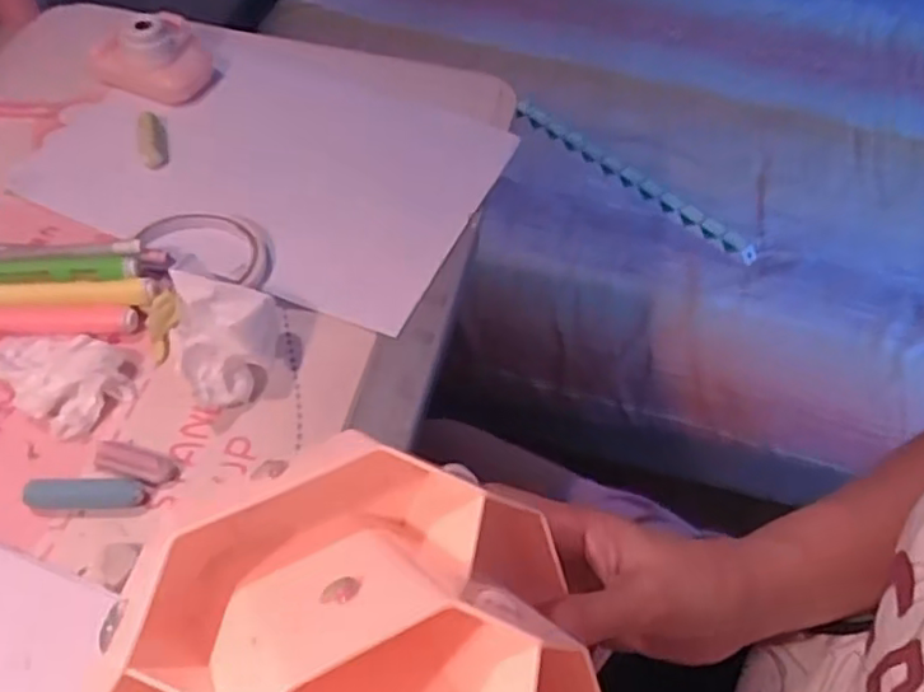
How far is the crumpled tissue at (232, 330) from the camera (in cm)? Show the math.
Edge pixels: (225, 282), (225, 407)
True size ≈ 6.9 cm
Apparent size = 407 - 282 = 125 px
Focal length ≈ 780 px
Depth = focal length * true size / apparent size = 780 * 6.9 / 125 = 43.1 cm
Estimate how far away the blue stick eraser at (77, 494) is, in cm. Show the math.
Edge pixels: (22, 495), (146, 492)
True size ≈ 6.3 cm
Apparent size = sqrt((146 - 22)^2 + (495 - 492)^2) = 124 px
Depth = focal length * true size / apparent size = 780 * 6.3 / 124 = 39.6 cm
